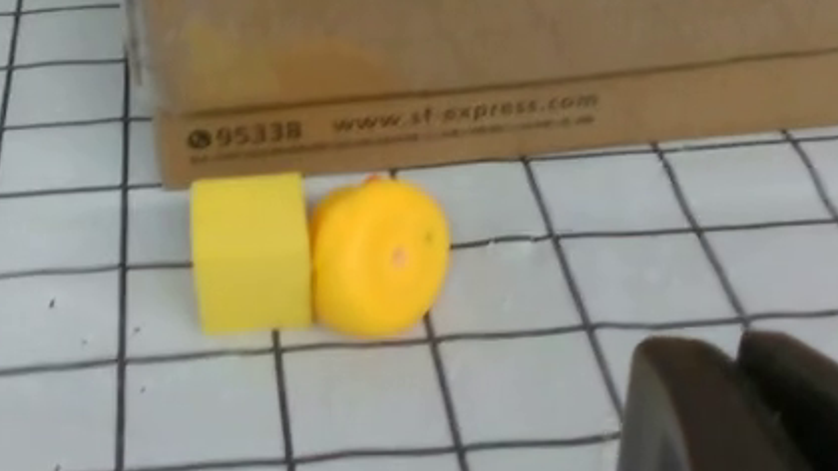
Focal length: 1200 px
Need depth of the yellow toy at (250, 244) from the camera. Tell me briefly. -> Approximately 14.3 in.
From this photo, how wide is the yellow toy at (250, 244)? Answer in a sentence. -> I'd estimate 1.4 in.
